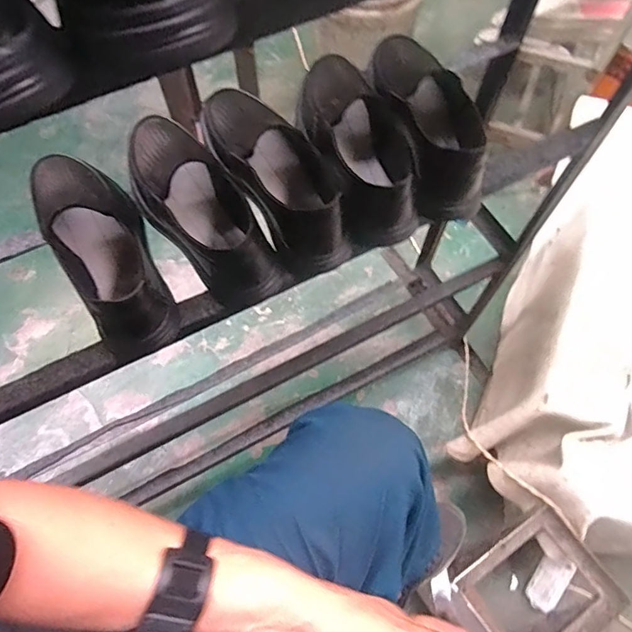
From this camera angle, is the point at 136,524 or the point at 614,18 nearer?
the point at 136,524

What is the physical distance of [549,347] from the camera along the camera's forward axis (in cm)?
90.5

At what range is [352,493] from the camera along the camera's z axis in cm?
39.1

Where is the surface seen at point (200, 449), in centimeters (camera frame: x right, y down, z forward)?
(-26.9, 31.0, 112.8)

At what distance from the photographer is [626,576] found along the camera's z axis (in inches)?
40.12

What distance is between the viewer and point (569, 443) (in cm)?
81.8

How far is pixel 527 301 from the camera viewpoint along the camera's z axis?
1.142 metres

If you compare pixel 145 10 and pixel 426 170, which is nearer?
pixel 145 10

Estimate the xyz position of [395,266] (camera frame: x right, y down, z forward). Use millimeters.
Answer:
(216, -133, 1353)

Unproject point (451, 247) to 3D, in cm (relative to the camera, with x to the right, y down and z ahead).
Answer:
(37.4, -18.7, 137.8)

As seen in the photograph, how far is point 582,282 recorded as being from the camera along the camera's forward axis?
948mm

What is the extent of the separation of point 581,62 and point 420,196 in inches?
36.94

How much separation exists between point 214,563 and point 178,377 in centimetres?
89.3

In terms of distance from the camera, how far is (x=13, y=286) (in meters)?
1.274

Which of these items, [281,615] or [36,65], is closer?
[36,65]

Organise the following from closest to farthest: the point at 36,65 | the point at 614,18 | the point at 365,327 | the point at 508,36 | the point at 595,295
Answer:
the point at 36,65 < the point at 508,36 < the point at 365,327 < the point at 595,295 < the point at 614,18

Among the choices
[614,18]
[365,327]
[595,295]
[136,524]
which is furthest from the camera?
[614,18]

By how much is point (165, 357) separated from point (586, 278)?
0.941 m

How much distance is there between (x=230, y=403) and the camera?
2.538 feet

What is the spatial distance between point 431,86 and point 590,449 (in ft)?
2.052

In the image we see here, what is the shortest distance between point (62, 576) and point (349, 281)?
109.6cm

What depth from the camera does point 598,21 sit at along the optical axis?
1.136 m

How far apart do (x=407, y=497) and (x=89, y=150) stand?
5.169ft
